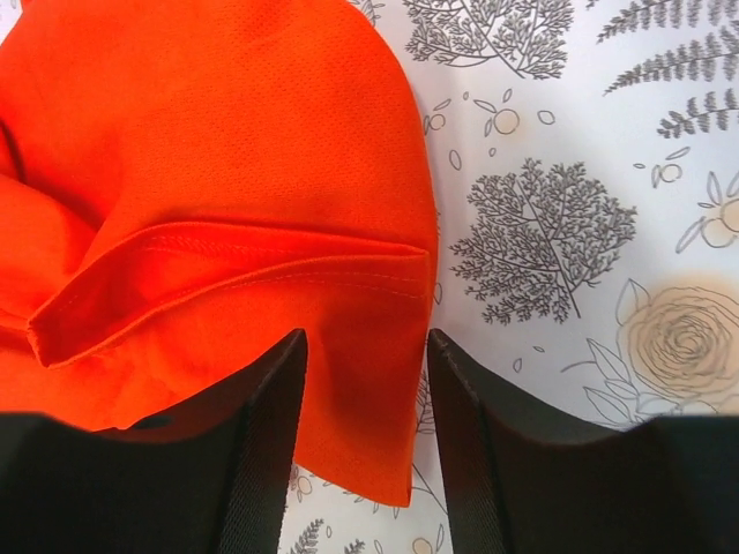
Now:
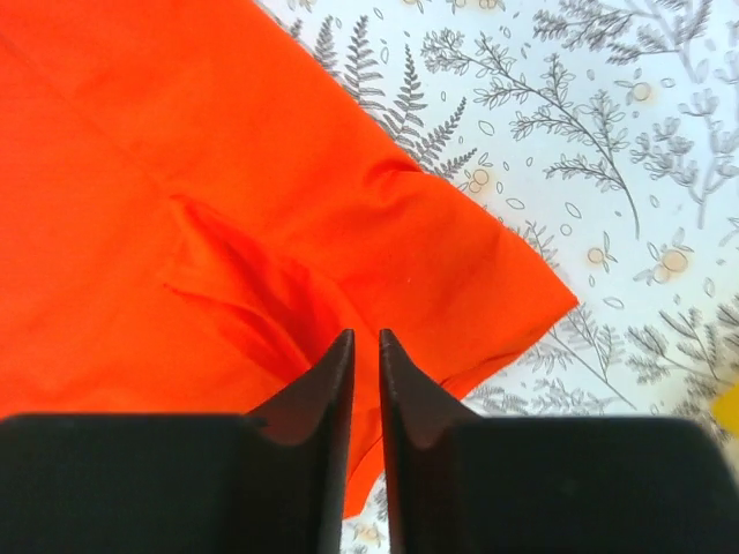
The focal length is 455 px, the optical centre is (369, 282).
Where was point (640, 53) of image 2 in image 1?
out of view
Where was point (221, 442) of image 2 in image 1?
on the gripper
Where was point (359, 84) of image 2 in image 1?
out of view
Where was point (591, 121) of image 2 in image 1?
out of view
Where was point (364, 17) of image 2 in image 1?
[360, 542]
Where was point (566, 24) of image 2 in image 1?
out of view
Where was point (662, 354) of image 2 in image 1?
out of view
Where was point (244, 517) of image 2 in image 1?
on the gripper
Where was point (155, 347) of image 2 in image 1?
out of view
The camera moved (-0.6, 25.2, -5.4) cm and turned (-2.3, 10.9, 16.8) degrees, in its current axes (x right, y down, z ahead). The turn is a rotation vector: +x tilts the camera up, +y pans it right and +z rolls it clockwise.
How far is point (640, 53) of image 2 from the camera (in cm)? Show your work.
In image 1: out of view, so can't triangulate
Estimated depth ~ 23.7 cm
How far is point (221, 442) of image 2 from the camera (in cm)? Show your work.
In image 1: it moves with the camera, so can't triangulate
Estimated depth ~ 3.4 cm
